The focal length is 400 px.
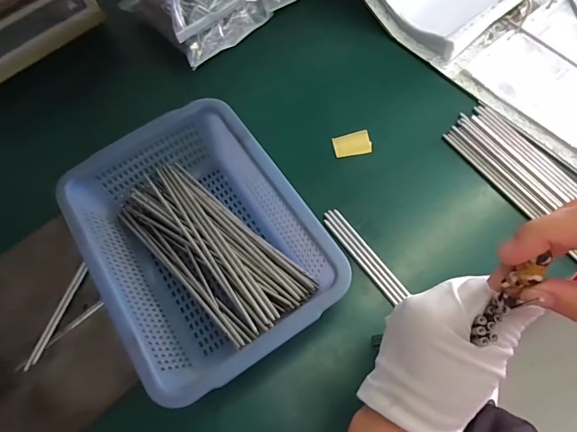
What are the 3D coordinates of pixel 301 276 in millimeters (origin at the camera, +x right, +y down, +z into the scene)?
(15, 70, 464)

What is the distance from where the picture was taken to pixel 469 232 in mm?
520

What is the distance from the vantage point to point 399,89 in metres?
0.59

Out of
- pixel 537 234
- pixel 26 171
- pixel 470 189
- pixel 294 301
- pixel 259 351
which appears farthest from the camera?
pixel 26 171

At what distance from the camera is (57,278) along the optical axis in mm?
521

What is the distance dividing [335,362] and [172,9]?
0.53 metres

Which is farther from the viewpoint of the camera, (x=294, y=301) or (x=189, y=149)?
(x=189, y=149)

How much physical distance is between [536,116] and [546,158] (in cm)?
6.7

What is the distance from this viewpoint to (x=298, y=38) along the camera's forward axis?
634 mm

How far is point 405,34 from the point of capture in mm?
629

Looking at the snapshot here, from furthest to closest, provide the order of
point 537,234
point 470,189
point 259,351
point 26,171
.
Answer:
point 26,171
point 470,189
point 259,351
point 537,234

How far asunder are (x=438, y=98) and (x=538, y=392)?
136.8cm

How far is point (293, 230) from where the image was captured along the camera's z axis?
505 millimetres

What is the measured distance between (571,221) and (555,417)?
1634mm

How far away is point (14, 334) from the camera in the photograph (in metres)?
0.49

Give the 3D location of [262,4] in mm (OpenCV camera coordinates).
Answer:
(-43, -347, 655)

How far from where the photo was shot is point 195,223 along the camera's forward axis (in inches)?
19.52

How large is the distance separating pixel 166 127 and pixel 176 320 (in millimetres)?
243

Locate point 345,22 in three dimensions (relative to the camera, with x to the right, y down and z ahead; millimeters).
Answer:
(91, -308, 638)

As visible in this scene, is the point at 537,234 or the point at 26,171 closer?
the point at 537,234

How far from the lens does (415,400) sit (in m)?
0.24

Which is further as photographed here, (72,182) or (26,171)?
(26,171)

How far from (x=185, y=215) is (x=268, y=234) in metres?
0.11
